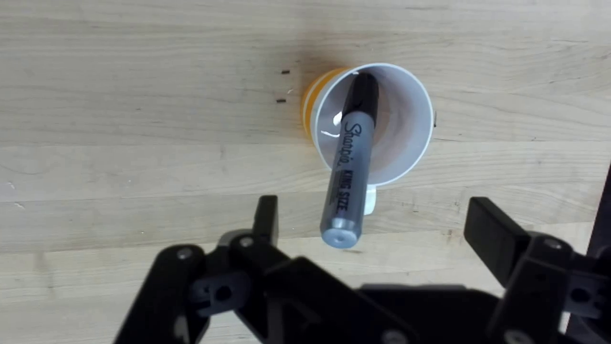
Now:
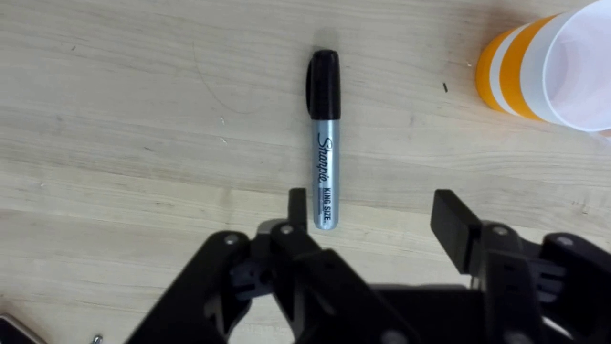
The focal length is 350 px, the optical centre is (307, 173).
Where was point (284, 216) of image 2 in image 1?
[112, 268]
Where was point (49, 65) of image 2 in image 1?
out of view
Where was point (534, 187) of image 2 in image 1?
hidden
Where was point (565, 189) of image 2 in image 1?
[392, 193]
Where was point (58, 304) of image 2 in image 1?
out of view
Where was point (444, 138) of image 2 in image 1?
[261, 164]
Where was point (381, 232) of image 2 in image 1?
hidden
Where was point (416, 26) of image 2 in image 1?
[201, 58]
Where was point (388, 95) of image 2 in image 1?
[190, 131]
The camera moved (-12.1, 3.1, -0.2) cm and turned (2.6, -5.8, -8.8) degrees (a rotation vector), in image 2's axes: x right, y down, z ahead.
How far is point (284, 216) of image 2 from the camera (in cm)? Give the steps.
In image 1: (112, 268)
Lens distortion: small
Corrected for the turn = (112, 268) rotated by (-2.6, 5.8, 8.8) degrees = (141, 253)
Disparity in x = 141 - 284 = -143 px
Pixels from centre = 141 - 307 = -166 px
Depth = (focal length * move right - pixels from centre * move ahead) / disparity = (350 * (-12.1) - (-166) * (-0.2)) / (-143) = (-4235 - 33.2) / (-143) = -4268.2 / (-143) = 29.8 cm
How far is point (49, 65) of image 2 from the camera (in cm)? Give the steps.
In image 1: out of view, so can't triangulate
Estimated depth ≈ 26.4 cm
